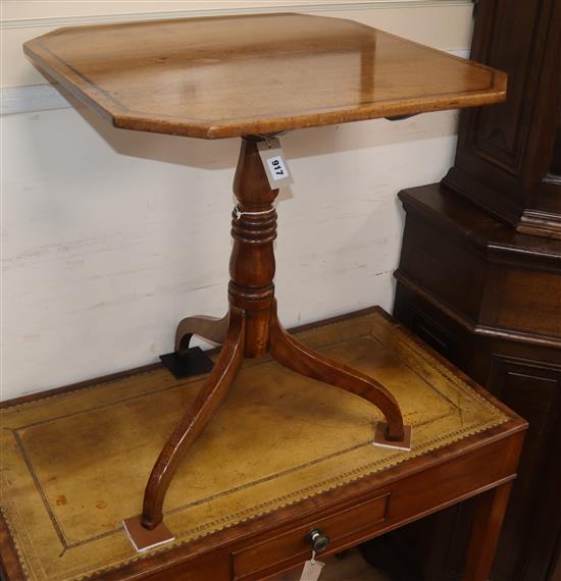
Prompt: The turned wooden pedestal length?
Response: 0.71 metres

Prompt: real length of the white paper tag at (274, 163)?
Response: 0.08 metres

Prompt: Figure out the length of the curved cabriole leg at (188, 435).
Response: 0.43 metres

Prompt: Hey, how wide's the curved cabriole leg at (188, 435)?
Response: 0.04 metres

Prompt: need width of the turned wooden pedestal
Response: 0.39 metres

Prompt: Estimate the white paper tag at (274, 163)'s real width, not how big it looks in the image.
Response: 0.04 metres

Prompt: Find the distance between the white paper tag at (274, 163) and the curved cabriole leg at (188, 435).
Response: 0.48 metres

